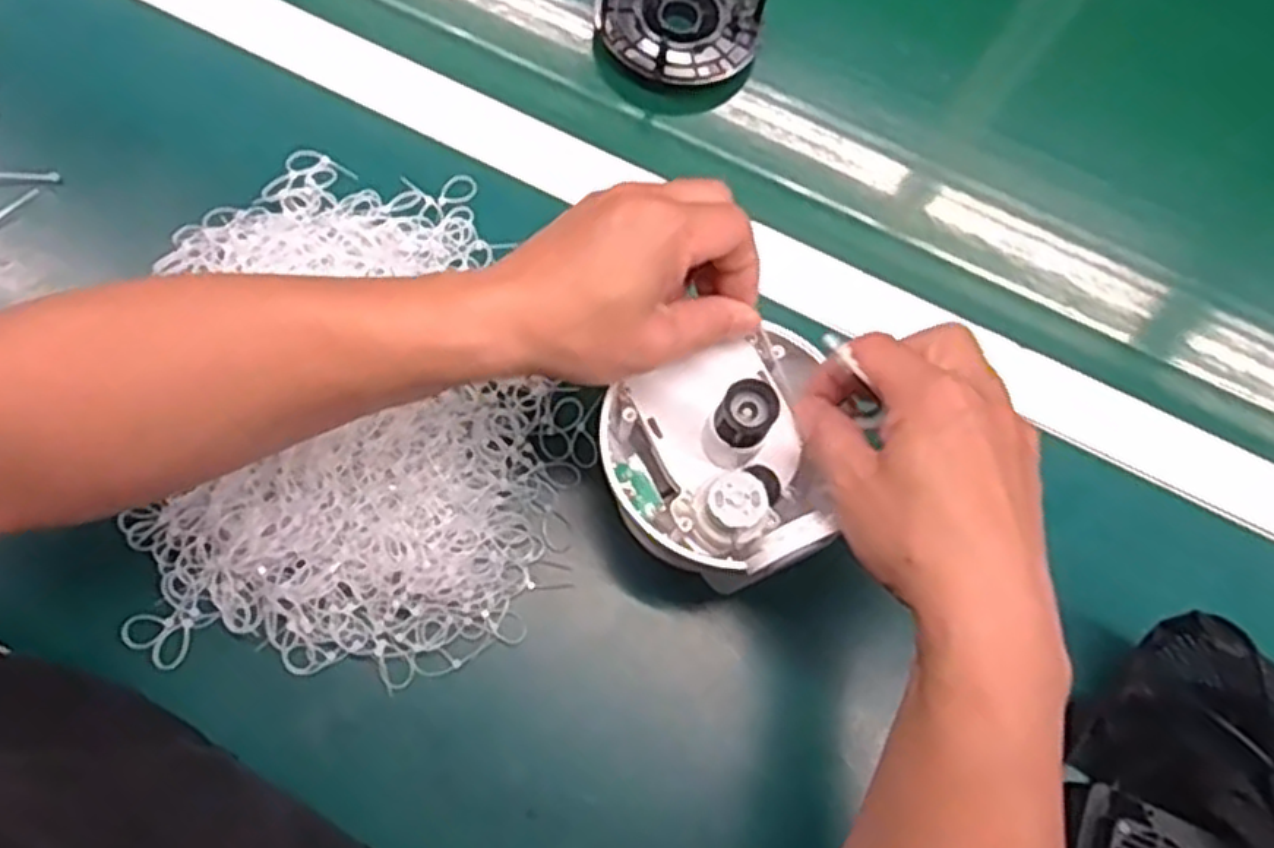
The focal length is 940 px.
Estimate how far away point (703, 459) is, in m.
0.379
